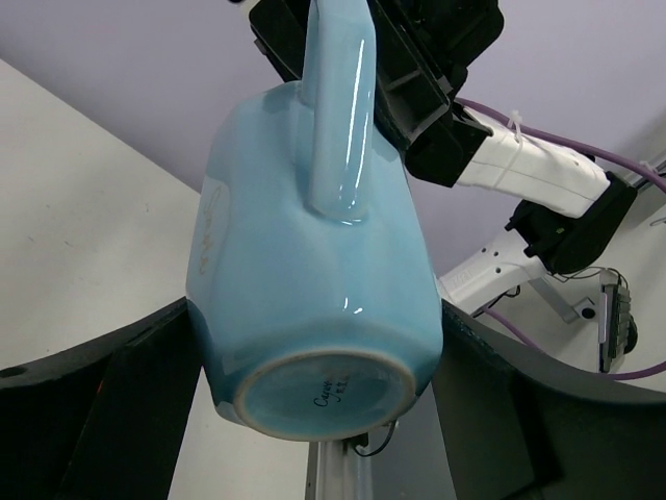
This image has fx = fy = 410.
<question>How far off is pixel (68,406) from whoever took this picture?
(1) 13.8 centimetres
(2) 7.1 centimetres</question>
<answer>2</answer>
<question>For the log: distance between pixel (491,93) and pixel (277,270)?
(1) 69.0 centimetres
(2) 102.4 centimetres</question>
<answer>1</answer>
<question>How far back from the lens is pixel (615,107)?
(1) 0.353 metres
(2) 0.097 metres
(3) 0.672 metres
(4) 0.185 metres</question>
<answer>3</answer>
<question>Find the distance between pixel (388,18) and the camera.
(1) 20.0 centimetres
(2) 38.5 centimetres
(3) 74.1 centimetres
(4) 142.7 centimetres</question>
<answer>1</answer>
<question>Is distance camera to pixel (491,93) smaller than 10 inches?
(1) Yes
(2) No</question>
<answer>2</answer>
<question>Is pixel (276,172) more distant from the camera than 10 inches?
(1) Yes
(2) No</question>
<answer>2</answer>
